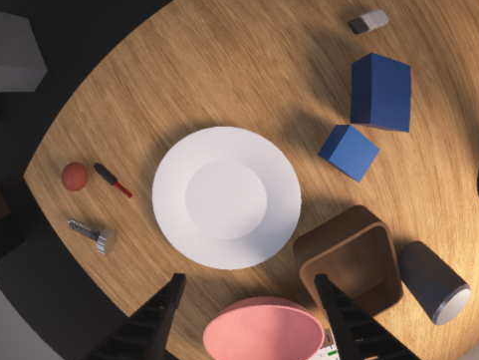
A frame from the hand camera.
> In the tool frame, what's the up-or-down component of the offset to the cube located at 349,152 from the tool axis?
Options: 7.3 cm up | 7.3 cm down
7.3 cm up
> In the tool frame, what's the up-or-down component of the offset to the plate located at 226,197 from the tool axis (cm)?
1.1 cm up.
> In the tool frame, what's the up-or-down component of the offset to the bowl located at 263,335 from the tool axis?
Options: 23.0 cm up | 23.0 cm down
23.0 cm down
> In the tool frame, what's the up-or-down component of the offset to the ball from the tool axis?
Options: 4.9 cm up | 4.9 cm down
4.9 cm up
